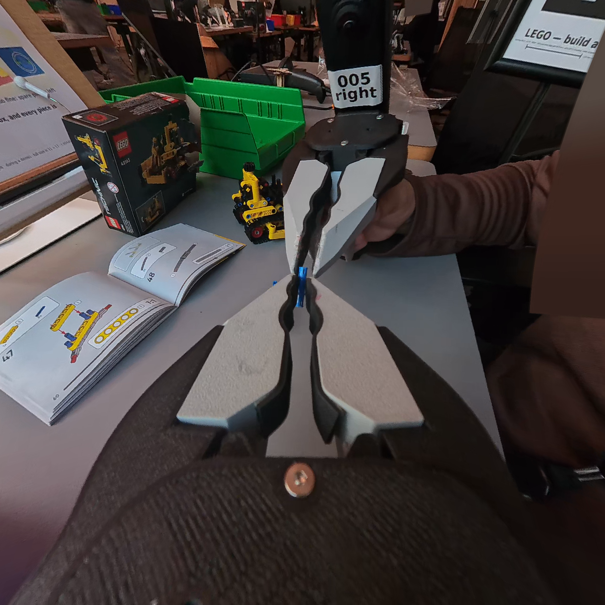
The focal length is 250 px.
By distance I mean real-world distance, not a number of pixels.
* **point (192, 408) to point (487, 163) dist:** 106.2 cm
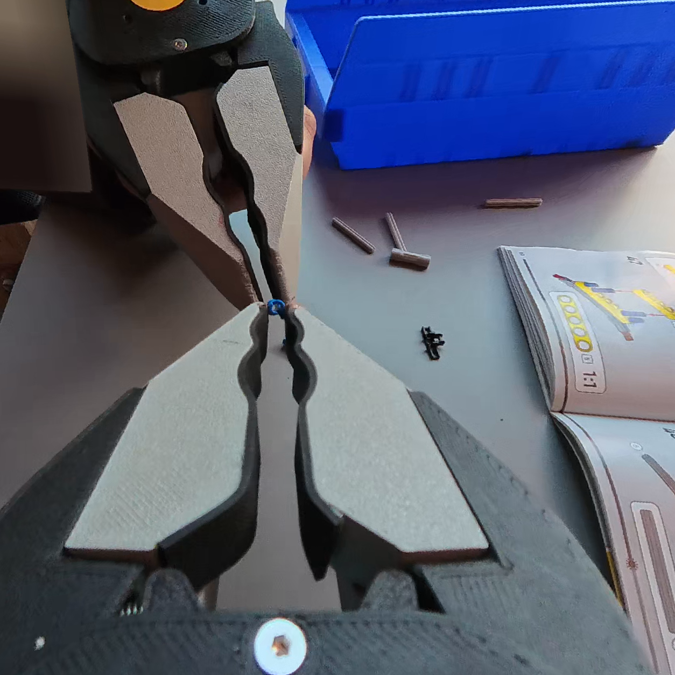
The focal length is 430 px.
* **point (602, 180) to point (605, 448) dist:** 24.6 cm
